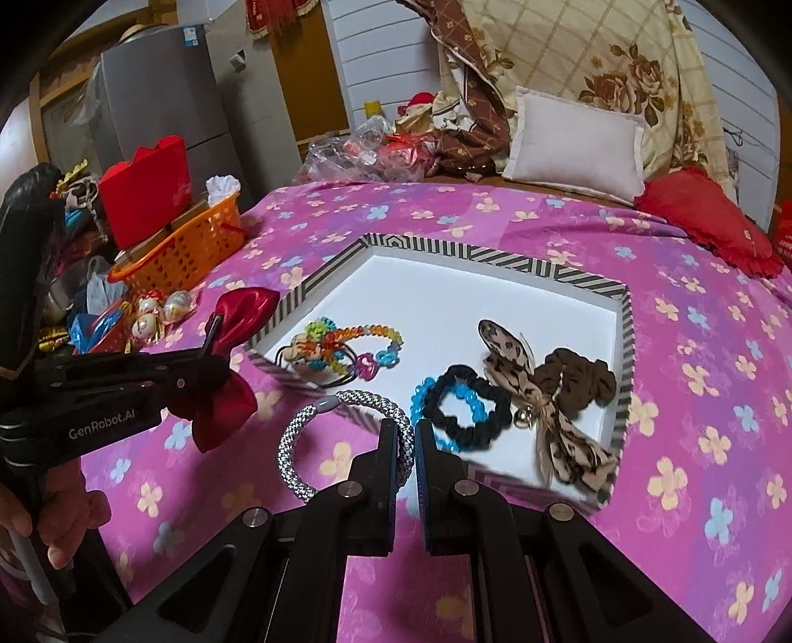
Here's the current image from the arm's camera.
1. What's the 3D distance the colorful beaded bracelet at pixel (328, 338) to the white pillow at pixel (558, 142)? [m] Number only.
0.820
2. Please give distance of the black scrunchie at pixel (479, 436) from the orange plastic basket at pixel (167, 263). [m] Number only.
0.571
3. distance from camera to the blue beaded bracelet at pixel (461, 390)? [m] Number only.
0.230
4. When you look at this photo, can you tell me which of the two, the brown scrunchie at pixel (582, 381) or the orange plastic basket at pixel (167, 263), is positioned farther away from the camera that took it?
orange plastic basket
